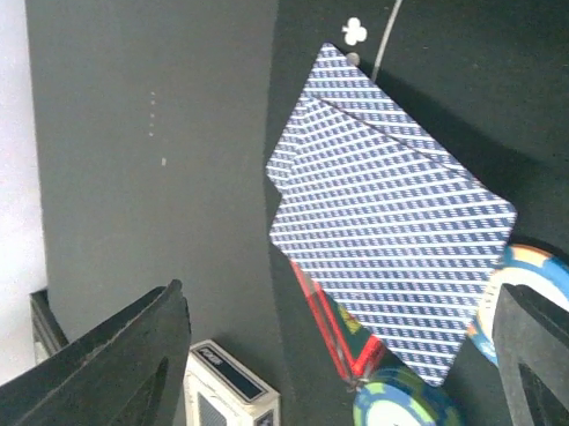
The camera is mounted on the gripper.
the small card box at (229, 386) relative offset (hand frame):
left by 5.5 cm / down by 13.8 cm / forward by 8.2 cm
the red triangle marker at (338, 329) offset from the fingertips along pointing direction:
5.5 cm
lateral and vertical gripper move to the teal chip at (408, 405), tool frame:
right by 2.3 cm / down by 6.6 cm
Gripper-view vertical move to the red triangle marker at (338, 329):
down
